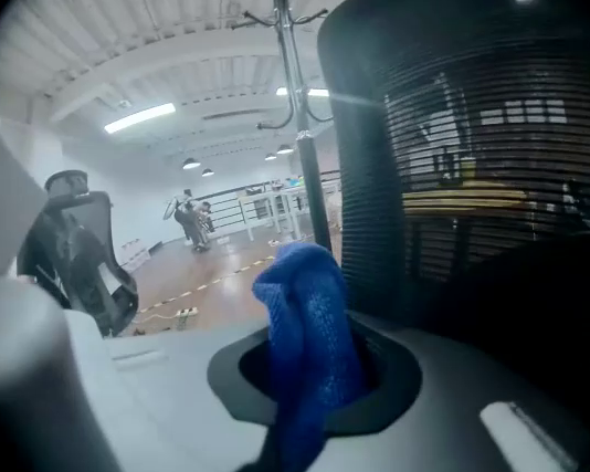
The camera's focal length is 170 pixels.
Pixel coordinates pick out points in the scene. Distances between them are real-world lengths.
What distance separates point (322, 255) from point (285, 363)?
61 mm
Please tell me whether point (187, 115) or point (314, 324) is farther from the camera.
point (187, 115)
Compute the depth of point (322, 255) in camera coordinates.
95 mm
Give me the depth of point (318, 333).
78 mm
